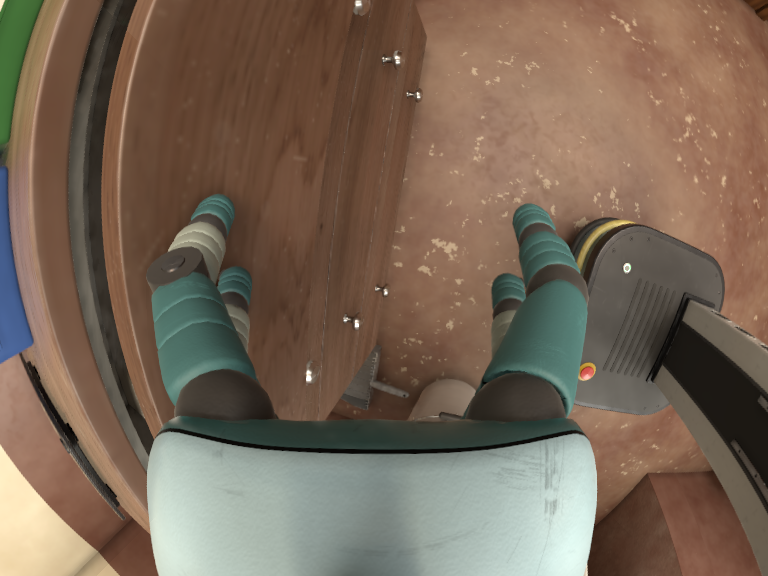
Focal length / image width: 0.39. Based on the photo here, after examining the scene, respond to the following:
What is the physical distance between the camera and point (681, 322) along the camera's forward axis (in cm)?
43.3

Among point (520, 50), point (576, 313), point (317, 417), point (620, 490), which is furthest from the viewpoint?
point (620, 490)

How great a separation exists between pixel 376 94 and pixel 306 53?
320 millimetres

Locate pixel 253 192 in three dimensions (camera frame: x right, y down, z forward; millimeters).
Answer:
(-67, -49, 140)

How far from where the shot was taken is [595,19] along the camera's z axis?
1.539ft

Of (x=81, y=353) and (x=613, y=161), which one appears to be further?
(x=613, y=161)

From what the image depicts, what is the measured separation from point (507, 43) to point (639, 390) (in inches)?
37.81

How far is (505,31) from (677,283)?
0.772 m

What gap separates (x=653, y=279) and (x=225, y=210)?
71.5 centimetres

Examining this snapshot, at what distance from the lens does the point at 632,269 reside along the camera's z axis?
0.467 meters

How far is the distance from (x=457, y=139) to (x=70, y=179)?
795mm

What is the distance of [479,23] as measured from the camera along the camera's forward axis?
586 millimetres

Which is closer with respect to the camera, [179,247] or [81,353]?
[179,247]

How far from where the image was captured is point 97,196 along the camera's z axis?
0.855 feet

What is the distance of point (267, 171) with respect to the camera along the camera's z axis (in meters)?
0.146

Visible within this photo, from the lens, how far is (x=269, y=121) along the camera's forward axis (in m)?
0.133

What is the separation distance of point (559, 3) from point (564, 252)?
3.321 feet

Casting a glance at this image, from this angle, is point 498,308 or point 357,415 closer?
point 498,308

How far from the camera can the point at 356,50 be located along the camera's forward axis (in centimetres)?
30.3

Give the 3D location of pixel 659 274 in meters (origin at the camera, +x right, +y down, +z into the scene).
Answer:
(0.576, -0.028, 0.447)

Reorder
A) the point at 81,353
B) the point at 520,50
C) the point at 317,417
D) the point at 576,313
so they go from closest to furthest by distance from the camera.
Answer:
the point at 576,313 < the point at 81,353 < the point at 317,417 < the point at 520,50

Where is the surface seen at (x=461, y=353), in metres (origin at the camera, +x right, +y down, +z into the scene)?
(0.236, 0.200, 0.888)

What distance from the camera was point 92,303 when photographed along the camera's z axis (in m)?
0.121
